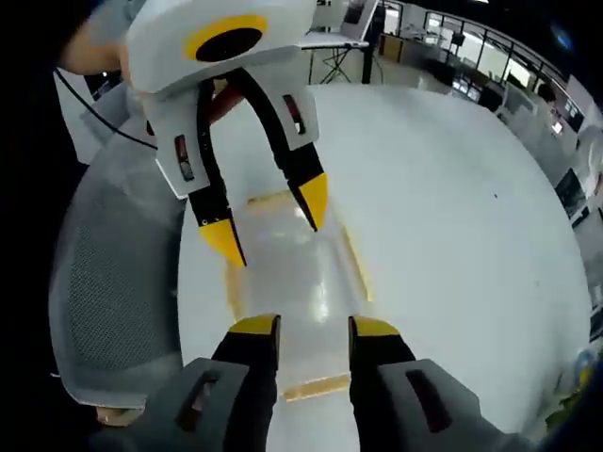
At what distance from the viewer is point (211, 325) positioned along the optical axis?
0.201 metres

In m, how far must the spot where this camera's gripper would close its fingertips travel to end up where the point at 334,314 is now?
0.089

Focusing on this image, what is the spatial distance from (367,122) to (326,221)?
27.4cm

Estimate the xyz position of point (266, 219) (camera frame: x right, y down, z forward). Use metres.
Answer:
(-0.058, -0.012, 0.268)

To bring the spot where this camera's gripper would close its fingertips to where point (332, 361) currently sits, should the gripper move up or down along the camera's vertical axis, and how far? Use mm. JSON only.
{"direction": "down", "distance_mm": 87}

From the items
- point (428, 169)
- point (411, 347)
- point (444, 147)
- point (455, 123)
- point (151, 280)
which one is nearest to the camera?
point (411, 347)

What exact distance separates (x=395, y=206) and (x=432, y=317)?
6.43 inches

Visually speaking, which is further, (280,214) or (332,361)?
(280,214)

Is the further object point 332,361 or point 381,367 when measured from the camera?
point 332,361

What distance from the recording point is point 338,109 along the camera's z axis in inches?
16.23

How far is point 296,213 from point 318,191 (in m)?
0.140

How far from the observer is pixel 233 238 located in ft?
0.400

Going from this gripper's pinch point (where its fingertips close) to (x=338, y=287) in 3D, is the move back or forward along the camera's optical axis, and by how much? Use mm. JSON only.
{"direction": "forward", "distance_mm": 92}

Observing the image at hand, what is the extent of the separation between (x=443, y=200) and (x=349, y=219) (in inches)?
6.82

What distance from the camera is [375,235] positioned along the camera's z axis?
0.249 meters

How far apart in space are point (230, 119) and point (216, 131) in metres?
0.055

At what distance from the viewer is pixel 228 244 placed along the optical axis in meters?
0.123

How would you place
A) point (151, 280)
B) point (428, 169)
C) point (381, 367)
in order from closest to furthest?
point (381, 367) < point (151, 280) < point (428, 169)

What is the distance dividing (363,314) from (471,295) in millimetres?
166

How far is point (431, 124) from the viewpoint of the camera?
1.288 ft

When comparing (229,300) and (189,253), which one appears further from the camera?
(189,253)

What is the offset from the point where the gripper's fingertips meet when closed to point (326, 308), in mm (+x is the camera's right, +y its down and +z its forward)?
(8, 33, 81)

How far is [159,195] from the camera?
0.285m

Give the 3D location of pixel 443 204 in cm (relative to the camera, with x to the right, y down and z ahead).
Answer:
(21.8, -3.9, 27.0)

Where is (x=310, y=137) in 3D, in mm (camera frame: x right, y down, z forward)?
(1, -56, 112)

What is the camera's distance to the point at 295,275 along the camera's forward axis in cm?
22.9

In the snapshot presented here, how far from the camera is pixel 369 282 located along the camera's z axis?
0.724 ft
